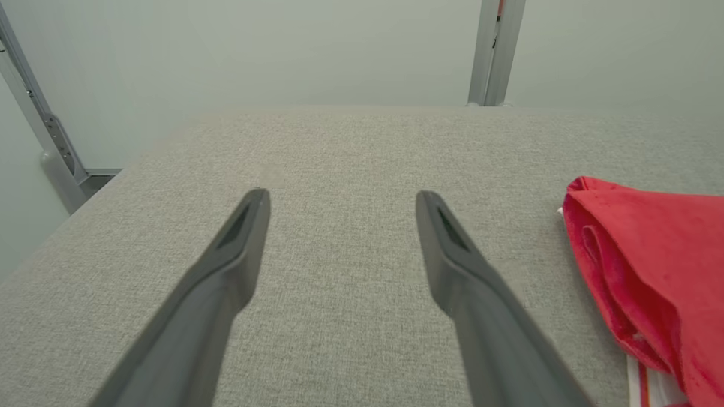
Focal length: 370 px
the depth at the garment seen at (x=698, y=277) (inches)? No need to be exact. Maybe 8 inches.
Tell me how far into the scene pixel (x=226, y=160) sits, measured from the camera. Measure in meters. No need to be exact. Approximately 0.36 meters.
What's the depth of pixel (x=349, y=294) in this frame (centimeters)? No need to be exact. Around 23 centimeters.
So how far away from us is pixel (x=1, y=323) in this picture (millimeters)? Depth: 220 millimeters.
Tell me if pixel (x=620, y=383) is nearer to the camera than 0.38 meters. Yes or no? yes
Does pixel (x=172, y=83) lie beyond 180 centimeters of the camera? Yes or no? no
